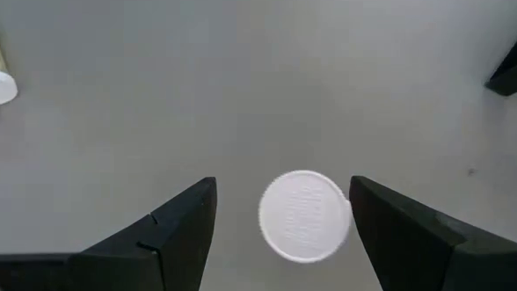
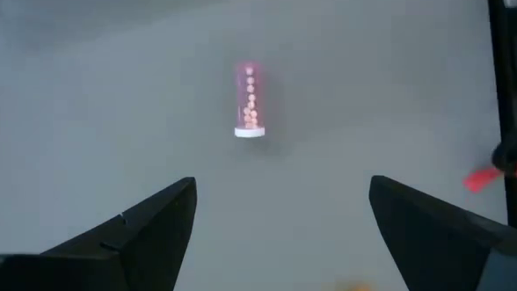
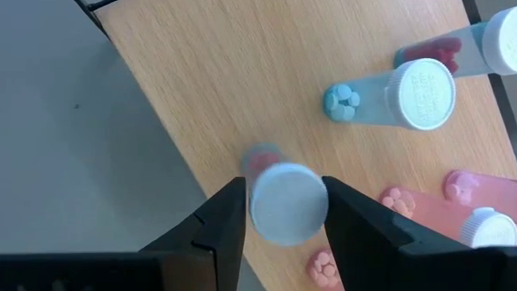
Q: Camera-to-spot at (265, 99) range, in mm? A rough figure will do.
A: The spot at (265, 99) sits about 150 mm away.
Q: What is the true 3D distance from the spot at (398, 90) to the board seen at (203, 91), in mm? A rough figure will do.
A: approx 89 mm
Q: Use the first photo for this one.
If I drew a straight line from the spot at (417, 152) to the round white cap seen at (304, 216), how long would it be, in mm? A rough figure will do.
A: approx 91 mm
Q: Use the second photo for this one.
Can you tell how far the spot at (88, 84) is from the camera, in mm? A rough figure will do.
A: Estimated at 283 mm.
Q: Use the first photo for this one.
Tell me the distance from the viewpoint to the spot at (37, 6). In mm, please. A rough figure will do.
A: That's 204 mm.
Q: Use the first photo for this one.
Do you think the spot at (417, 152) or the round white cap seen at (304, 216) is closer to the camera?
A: The round white cap seen at (304, 216) is nearer the lens.
